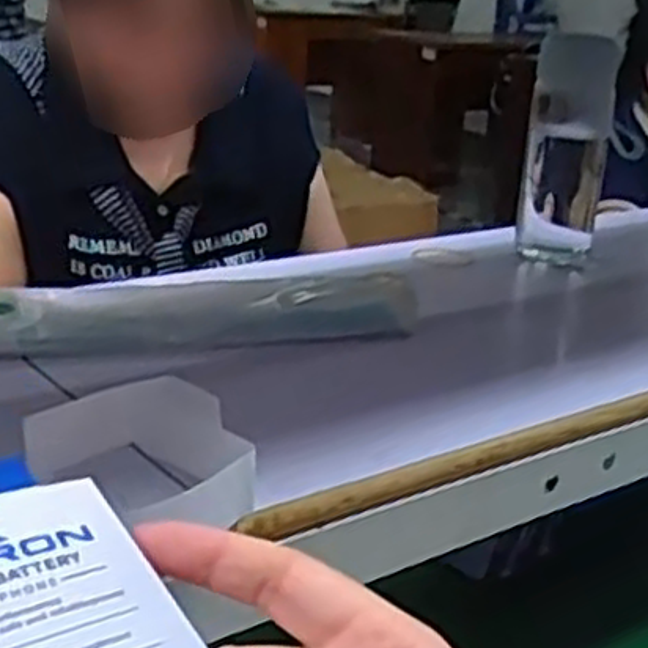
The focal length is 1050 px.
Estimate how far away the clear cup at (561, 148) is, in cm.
78.4
